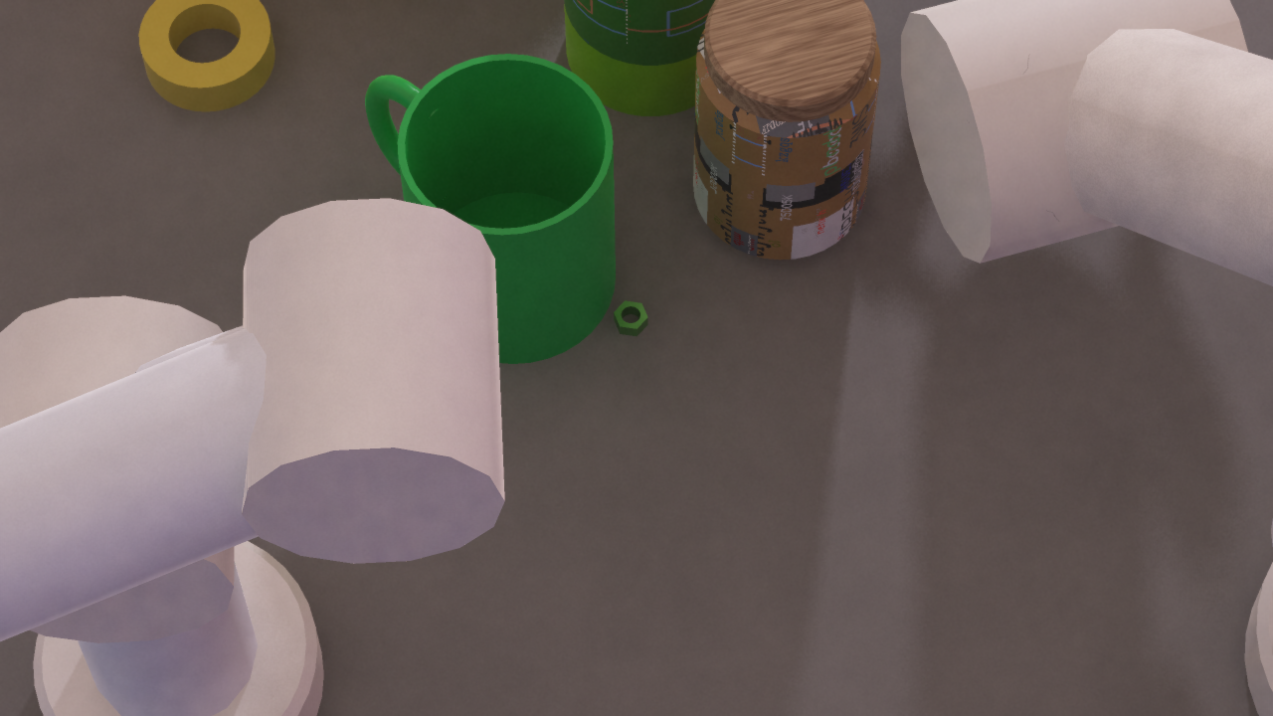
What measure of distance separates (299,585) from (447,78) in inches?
8.47

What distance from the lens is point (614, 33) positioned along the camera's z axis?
1282 millimetres

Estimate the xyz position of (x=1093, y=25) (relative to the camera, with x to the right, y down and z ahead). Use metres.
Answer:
(0.171, -0.124, 1.119)

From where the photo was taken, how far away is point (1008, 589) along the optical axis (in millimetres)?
1220

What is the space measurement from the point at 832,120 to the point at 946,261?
117 millimetres

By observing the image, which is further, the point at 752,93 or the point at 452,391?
the point at 752,93

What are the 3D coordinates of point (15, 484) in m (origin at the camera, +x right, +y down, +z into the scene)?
(-0.199, 0.041, 0.961)

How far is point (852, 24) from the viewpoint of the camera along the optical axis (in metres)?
1.208

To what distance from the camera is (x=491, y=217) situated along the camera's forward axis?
130.3 centimetres

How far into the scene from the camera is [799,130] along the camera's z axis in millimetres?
1205

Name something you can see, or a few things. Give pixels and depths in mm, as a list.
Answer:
- mug [515, 174]: 1296 mm
- jar [785, 122]: 1204 mm

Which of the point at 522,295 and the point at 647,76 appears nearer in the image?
the point at 522,295

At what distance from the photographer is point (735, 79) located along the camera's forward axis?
3.923 ft

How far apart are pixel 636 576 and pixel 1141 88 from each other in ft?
0.970

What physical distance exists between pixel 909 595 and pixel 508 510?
0.552 ft

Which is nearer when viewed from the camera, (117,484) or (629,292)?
(117,484)

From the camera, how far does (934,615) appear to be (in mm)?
1215

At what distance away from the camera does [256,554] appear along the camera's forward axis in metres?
1.191
